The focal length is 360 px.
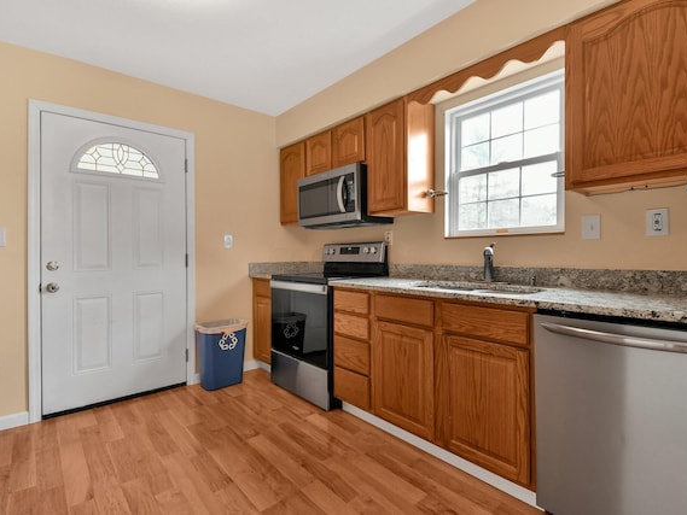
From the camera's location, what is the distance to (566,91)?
5.36 feet

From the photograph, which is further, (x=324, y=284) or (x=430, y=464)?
(x=324, y=284)

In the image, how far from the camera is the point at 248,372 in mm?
3325

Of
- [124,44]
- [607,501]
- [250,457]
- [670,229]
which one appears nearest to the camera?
[607,501]

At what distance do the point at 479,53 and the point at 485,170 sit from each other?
2.32 feet

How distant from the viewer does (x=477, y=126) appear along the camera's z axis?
7.95 feet

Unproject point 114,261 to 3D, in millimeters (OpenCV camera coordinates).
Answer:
(-1710, 27, 2672)

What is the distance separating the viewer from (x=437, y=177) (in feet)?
8.38

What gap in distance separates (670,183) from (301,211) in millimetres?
2483

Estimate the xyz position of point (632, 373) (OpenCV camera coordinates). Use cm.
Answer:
(97, 39, 121)

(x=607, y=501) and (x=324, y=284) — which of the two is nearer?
(x=607, y=501)

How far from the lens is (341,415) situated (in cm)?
241

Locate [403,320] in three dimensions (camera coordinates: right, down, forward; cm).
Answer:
(33, 35, 199)

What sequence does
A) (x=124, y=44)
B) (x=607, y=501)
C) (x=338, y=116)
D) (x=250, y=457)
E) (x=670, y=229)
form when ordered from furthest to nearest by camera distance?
(x=338, y=116) → (x=124, y=44) → (x=250, y=457) → (x=670, y=229) → (x=607, y=501)

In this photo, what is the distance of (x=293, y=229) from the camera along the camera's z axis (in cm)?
374

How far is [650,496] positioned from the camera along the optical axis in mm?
1190

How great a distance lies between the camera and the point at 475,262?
7.58 ft

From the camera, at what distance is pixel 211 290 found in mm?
3173

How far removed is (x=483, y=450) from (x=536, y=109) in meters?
1.90

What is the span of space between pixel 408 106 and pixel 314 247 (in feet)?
5.68

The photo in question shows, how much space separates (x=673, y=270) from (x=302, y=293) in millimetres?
2106

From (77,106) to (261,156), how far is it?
1.45 meters

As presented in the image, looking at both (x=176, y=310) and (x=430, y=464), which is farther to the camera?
(x=176, y=310)
